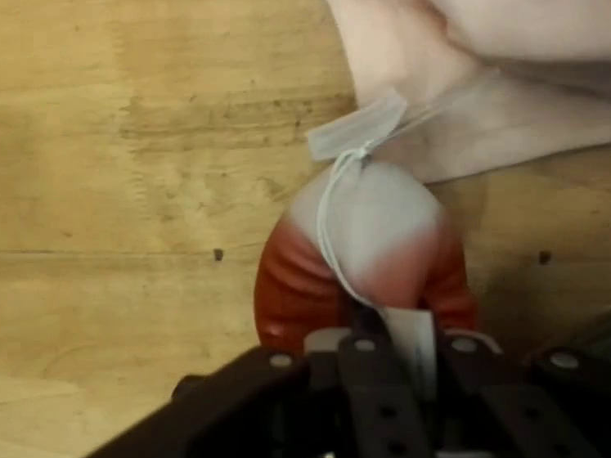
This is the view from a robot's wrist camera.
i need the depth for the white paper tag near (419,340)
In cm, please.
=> Around 14 centimeters.
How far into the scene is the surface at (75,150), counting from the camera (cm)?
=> Around 27 centimeters.
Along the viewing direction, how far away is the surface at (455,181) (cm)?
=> Around 24 centimeters.
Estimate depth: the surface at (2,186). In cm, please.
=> Around 28 centimeters.
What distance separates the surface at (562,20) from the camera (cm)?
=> Around 17 centimeters.
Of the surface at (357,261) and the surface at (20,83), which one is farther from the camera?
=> The surface at (20,83).
